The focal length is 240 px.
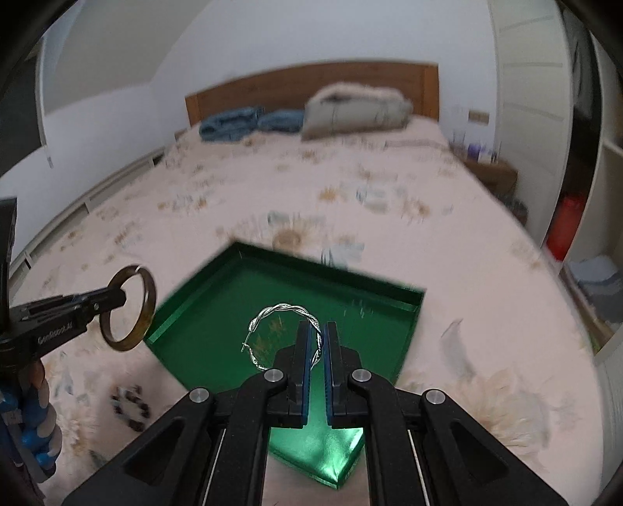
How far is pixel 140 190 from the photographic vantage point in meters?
0.950

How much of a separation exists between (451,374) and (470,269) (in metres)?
0.180

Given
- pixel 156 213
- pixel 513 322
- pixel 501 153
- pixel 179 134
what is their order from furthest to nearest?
pixel 179 134 > pixel 501 153 > pixel 156 213 > pixel 513 322

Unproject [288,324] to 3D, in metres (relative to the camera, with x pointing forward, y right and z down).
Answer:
(0.277, -0.034, 0.070)

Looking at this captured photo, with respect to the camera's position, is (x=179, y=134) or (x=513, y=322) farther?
(x=179, y=134)

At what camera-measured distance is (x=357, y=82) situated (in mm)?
1179

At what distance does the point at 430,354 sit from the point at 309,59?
1.732 m

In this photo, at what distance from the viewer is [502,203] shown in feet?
3.371

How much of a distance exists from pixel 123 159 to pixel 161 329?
2.005 meters

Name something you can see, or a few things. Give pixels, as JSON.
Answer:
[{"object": "twisted silver bracelet", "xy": [272, 310]}]

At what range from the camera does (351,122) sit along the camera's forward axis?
969mm

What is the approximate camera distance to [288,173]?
2.344 ft

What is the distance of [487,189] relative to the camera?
110.9cm

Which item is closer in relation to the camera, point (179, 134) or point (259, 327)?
point (259, 327)

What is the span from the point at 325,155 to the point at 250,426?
36.05 inches

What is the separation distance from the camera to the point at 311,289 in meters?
0.318

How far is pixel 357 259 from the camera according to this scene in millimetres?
354

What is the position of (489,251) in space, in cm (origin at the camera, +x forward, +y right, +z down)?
(33.2, 29.2, -2.3)
